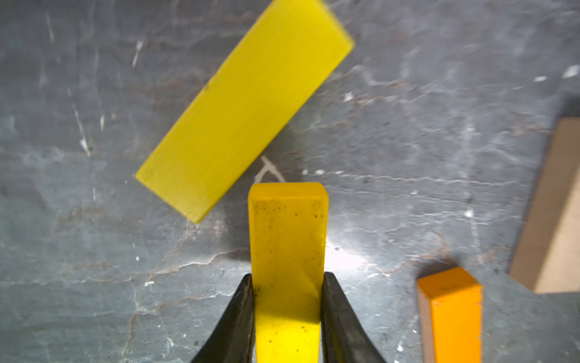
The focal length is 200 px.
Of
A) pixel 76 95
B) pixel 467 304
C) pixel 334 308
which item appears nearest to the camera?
pixel 334 308

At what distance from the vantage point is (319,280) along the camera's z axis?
0.074m

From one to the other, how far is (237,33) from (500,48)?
11.7 cm

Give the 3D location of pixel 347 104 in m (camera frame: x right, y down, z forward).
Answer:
(0.026, -0.029, 0.091)

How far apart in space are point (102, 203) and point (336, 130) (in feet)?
0.367

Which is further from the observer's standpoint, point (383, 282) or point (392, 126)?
point (383, 282)

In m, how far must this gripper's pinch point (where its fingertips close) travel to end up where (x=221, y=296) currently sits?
0.042

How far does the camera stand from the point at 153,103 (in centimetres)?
8.4

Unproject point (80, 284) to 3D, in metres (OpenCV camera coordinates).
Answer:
(-0.105, 0.052, 0.101)

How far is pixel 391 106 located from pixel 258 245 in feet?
0.265

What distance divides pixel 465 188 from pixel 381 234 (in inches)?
1.96

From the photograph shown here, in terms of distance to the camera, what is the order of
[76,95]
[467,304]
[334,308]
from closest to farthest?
[334,308] < [76,95] < [467,304]

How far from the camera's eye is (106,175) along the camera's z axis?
9.0cm

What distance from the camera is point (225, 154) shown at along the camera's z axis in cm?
7.9

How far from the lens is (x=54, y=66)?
7.8 cm

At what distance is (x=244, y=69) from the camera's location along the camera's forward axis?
0.236ft

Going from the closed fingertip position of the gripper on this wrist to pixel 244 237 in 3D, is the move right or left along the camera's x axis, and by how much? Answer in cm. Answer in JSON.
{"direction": "left", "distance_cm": 2.2}

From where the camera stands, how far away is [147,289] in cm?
10.5

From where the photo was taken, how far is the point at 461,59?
0.297ft

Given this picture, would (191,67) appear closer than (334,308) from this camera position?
No

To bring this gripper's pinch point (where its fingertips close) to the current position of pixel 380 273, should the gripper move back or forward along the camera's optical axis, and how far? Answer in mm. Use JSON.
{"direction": "forward", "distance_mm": 20}

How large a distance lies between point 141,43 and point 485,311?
23.2 cm

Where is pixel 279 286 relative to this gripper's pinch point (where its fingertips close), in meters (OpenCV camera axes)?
(-0.003, -0.012, -0.021)

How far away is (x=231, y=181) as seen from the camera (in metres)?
0.081

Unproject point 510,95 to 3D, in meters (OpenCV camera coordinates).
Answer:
(0.106, -0.035, 0.097)

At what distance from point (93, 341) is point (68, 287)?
3.4 centimetres

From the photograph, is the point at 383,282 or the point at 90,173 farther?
the point at 383,282
